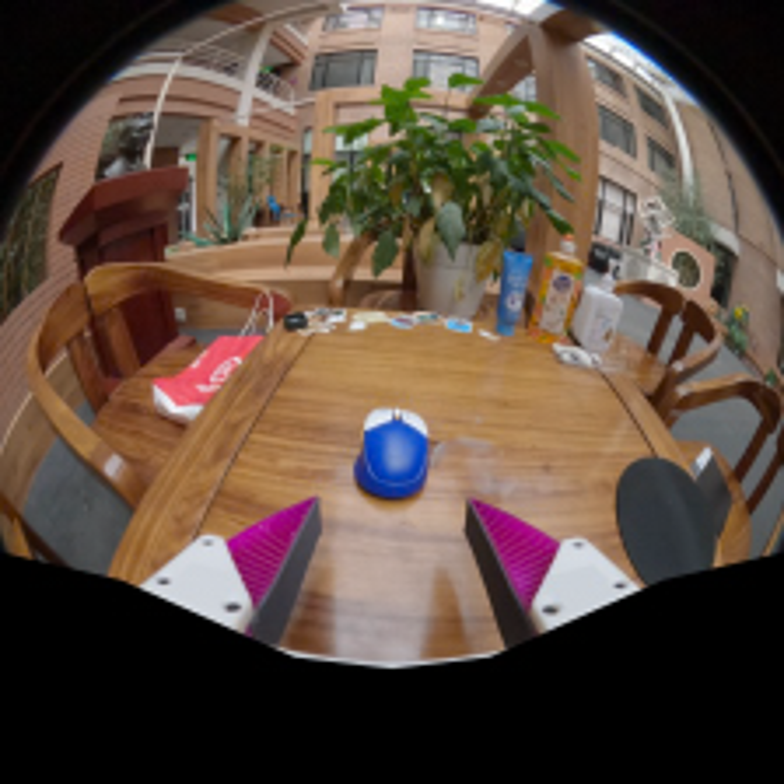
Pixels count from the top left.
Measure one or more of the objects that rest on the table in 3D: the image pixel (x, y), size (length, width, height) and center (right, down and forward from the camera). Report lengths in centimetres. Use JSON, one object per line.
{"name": "blue computer mouse", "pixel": [390, 460], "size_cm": [8.3, 6.0, 3.9], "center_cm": [-0.2, 5.4, 27.0]}

